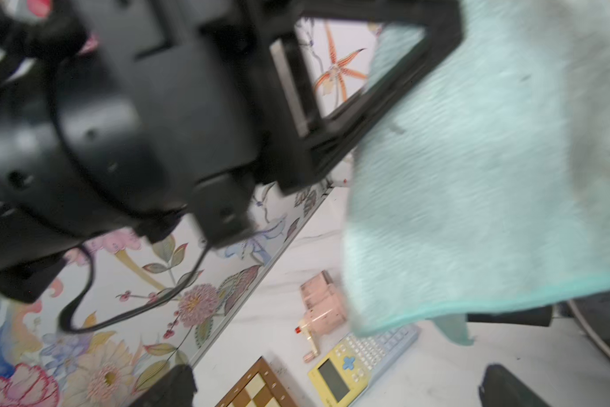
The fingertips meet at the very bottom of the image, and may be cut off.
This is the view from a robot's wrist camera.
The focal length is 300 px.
How big is the sideways gap from the hand to the cloth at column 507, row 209, and which way?
Answer:
right by 2.9 inches
Approach-axis distance from fingertips to the cloth, please.
Answer:
2.2 inches
Vertically, in the tool's frame, how far is it from the tool tip's line to the cloth?
Answer:
up by 1.2 inches
